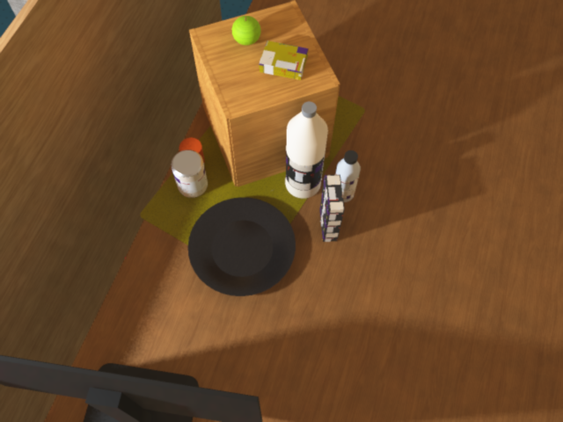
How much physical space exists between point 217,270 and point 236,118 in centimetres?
36.3

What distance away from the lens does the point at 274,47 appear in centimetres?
126.9

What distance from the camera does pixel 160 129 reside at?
6.939ft

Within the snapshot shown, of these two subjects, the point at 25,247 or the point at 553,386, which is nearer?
the point at 553,386

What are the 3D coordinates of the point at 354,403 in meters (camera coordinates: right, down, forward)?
(0.154, 0.404, 1.245)

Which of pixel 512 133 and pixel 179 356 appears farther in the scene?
pixel 512 133

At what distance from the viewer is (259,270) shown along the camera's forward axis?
4.496ft

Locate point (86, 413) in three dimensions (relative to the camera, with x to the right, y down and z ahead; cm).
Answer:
(-40.2, 41.8, 122.2)

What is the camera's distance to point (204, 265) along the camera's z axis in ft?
4.482

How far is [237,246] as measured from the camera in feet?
4.582

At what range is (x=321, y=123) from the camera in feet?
4.081

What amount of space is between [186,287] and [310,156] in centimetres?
41.3

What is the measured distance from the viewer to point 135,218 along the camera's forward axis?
7.022ft

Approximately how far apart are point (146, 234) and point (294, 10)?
627 millimetres

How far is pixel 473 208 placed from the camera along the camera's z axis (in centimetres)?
145.2

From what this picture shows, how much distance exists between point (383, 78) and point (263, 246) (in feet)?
1.969

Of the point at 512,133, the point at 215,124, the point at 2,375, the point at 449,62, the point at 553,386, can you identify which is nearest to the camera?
the point at 2,375
